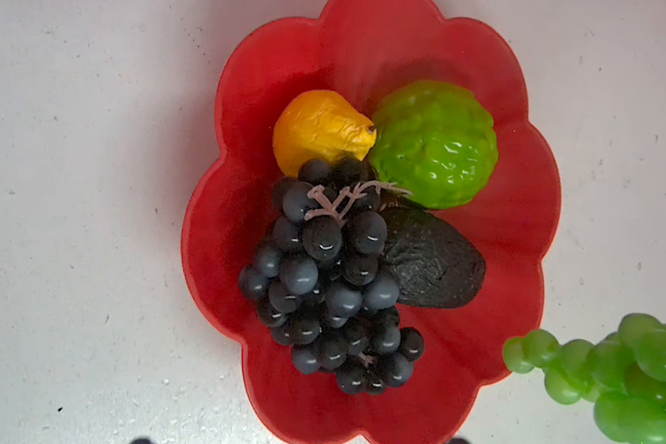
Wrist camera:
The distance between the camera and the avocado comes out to 0.301 meters.
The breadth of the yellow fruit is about 0.052 meters.
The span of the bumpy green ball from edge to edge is 0.074 meters.
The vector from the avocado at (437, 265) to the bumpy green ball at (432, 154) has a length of 0.060 meters.
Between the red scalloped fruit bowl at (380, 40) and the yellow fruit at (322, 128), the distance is 0.081 meters.
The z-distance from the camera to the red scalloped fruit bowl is 0.323 meters.
